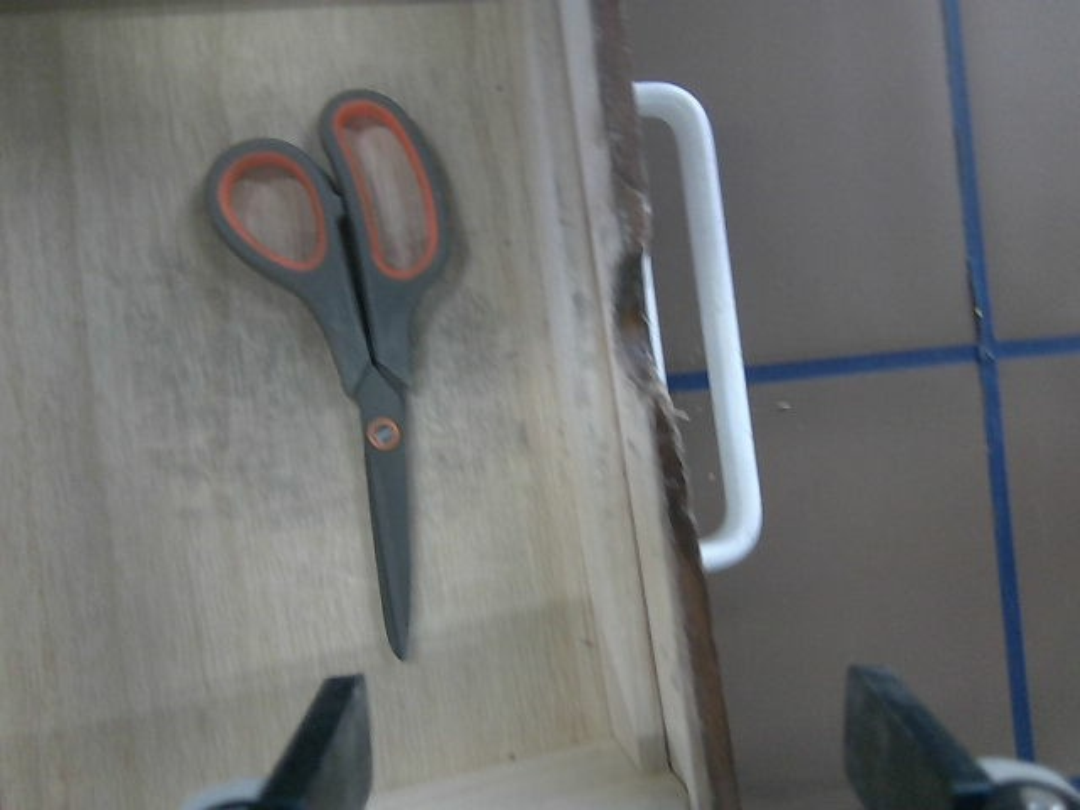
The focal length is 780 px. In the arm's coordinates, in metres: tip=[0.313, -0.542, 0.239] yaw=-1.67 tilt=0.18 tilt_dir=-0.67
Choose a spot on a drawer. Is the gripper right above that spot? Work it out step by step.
Drawer: pixel (189, 581)
Spot straight below the gripper: (546, 583)
Offset right in the image ≈ -0.121 m
Offset up in the image ≈ 0.006 m
Image right, in the arm's axes = (cos(yaw), sin(yaw)) = (cos(-1.67), sin(-1.67)) = (-0.099, -0.995)
Image up, in the arm's axes = (-sin(yaw), cos(yaw)) = (0.995, -0.099)
Move = offset right × image right + offset up × image up = -0.121 × (-0.099, -0.995) + 0.006 × (0.995, -0.099) = (0.018, 0.120) m
Target = tip + move = (0.313, -0.542) + (0.018, 0.120) = (0.331, -0.422) m
Length of the move = √(0.018² + 0.120²) = 0.121 m
Lined up (within 0.02 m)? 0.121 ≥ 0.02, so no
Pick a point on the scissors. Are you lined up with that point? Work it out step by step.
Scissors: pixel (377, 252)
Spot straight below the gripper: (546, 583)
Offset right in the image ≈ -0.058 m
Offset up in the image ≈ 0.118 m
Image right, in the arm's axes = (cos(yaw), sin(yaw)) = (cos(-1.67), sin(-1.67)) = (-0.099, -0.995)
Image up, in the arm's axes = (-sin(yaw), cos(yaw)) = (0.995, -0.099)
Move = offset right × image right + offset up × image up = -0.058 × (-0.099, -0.995) + 0.118 × (0.995, -0.099) = (0.123, 0.046) m
Target = tip + move = (0.313, -0.542) + (0.123, 0.046) = (0.436, -0.496) m
Length of the move = √(0.123² + 0.046²) = 0.131 m
Lined up (within 0.02 m)? 0.131 ≥ 0.02, so no
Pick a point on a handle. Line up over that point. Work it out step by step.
Handle: pixel (665, 102)
Spot straight below the gripper: (546, 583)
Offset right in the image ≈ 0.040 m
Offset up in the image ≈ 0.164 m
Image right, in the arm's axes = (cos(yaw), sin(yaw)) = (cos(-1.67), sin(-1.67)) = (-0.099, -0.995)
Image up, in the arm's axes = (-sin(yaw), cos(yaw)) = (0.995, -0.099)
Move = offset right × image right + offset up × image up = 0.040 × (-0.099, -0.995) + 0.164 × (0.995, -0.099) = (0.159, -0.056) m
Target = tip + move = (0.313, -0.542) + (0.159, -0.056) = (0.472, -0.598) m
Length of the move = √(0.159² + (-0.056)²) = 0.169 m
Lined up already (within 0.02 m)? 0.169 ≥ 0.02, so no
